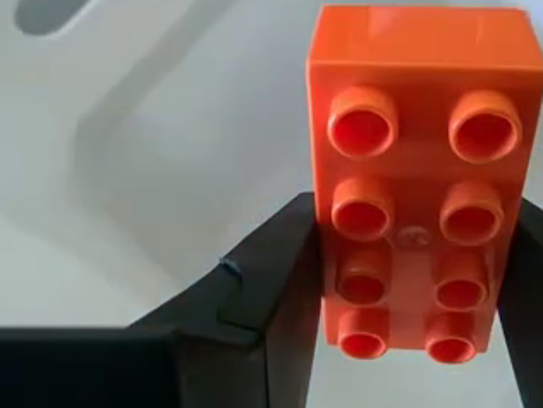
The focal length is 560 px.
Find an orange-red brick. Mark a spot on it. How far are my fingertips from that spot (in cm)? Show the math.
Where the fingertips would meet: pixel (408, 223), depth ~ 11.0 cm
Orange-red brick: pixel (425, 207), depth ~ 8.7 cm
Ahead = object depth - fingertip depth = 8.7 - 11.0 = -2.3 cm
Right of the fingertips ~ 0.1 cm
Down from the fingertips ~ -0.6 cm
Total distance = sqrt(ahead**2 + right**2 + down**2) = sqrt((-2.3)**2 + 0.1**2 + (-0.6)**2) = 2.4 cm
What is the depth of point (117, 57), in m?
0.178
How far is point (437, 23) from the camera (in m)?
0.085
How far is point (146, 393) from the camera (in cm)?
3.6
